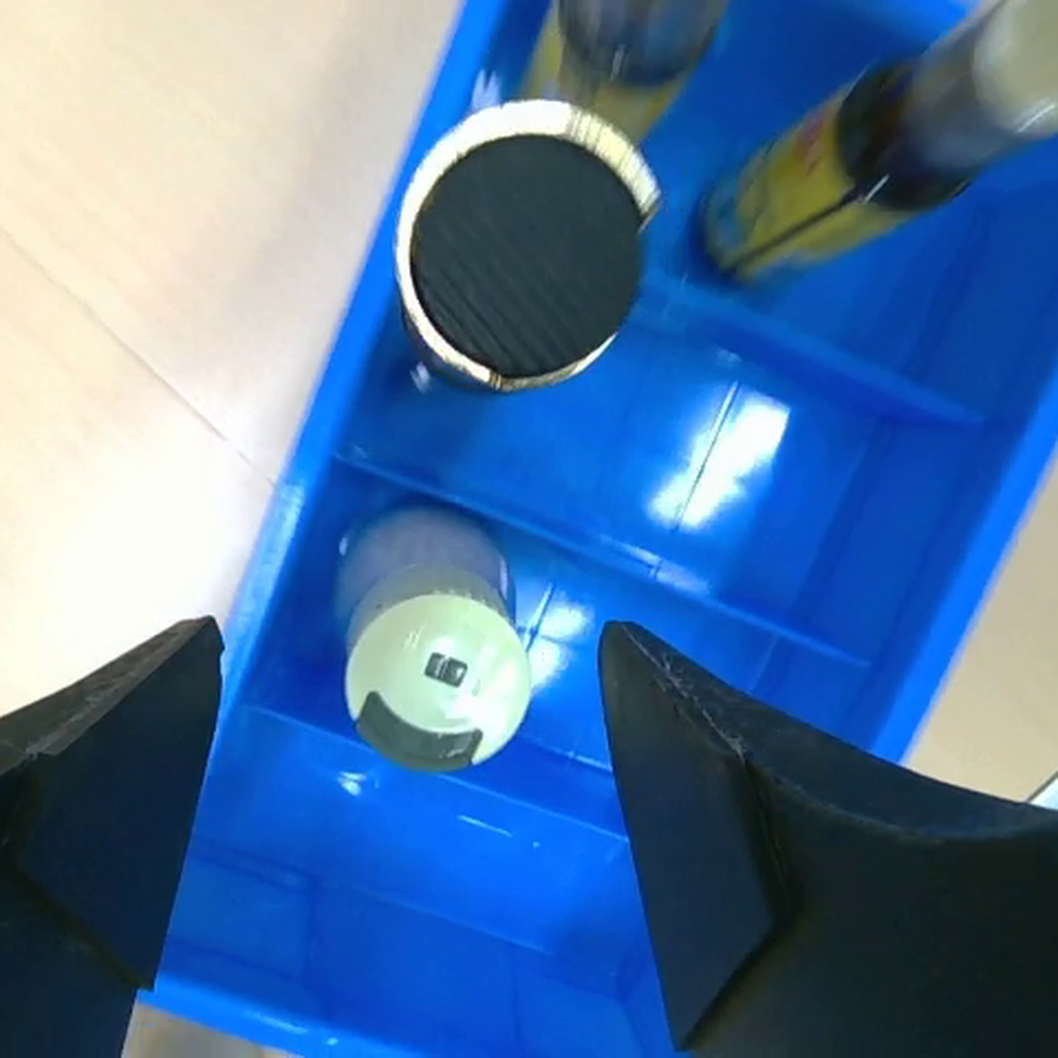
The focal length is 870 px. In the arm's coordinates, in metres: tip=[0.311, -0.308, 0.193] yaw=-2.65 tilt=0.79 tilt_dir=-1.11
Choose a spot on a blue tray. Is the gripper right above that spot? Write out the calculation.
Blue tray: pixel (792, 479)
Going straight down, the gripper lands at: (410, 574)
Gap right in the picture ≈ 0.144 m
Gap up in the picture ≈ 0.021 m
Picture right, in the arm's axes = (cos(yaw), sin(yaw)) = (cos(-2.65), sin(-2.65)) = (-0.882, -0.472)
Picture up, in the arm's axes = (-sin(yaw), cos(yaw)) = (0.472, -0.882)
Move = gap right × picture right + gap up × picture up = 0.144 × (-0.882, -0.472) + 0.021 × (0.472, -0.882) = (-0.117, -0.086) m
Goal = tip + move = (0.311, -0.308) + (-0.117, -0.086) = (0.194, -0.394) m
Length of the move = √((-0.117)² + (-0.086)²) = 0.145 m
Lined up (within 0.02 m)? 0.145 ≥ 0.02, so no
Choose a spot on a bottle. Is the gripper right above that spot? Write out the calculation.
Bottle: pixel (1032, 67)
Going straight down, the gripper lands at: (410, 574)
Gap right in the picture ≈ 0.119 m
Gap up in the picture ≈ 0.104 m
Picture right, in the arm's axes = (cos(yaw), sin(yaw)) = (cos(-2.65), sin(-2.65)) = (-0.882, -0.472)
Picture up, in the arm's axes = (-sin(yaw), cos(yaw)) = (0.472, -0.882)
Move = gap right × picture right + gap up × picture up = 0.119 × (-0.882, -0.472) + 0.104 × (0.472, -0.882) = (-0.056, -0.148) m
Goal = tip + move = (0.311, -0.308) + (-0.056, -0.148) = (0.255, -0.456) m
Length of the move = √((-0.056)² + (-0.148)²) = 0.158 m
Lined up (within 0.02 m)? 0.158 ≥ 0.02, so no
